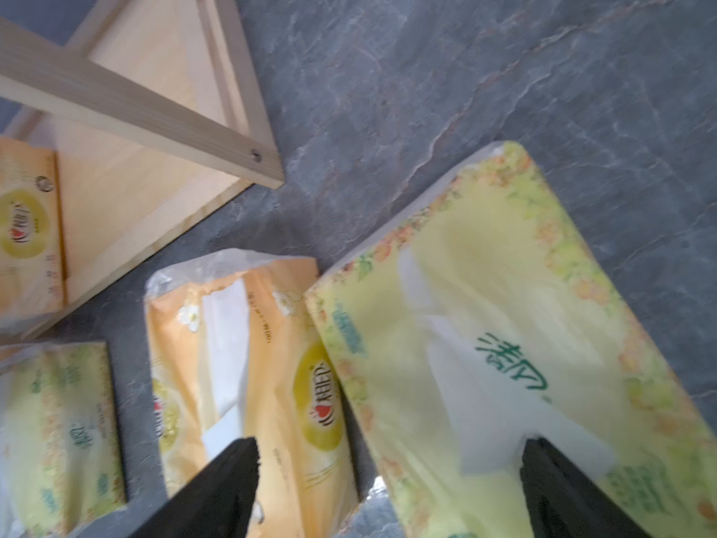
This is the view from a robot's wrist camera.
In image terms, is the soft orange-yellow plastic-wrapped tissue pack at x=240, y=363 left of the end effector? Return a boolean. True
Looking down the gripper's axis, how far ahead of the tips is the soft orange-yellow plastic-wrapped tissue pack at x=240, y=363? 4.6 cm
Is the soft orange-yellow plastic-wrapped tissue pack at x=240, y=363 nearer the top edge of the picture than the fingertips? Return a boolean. True
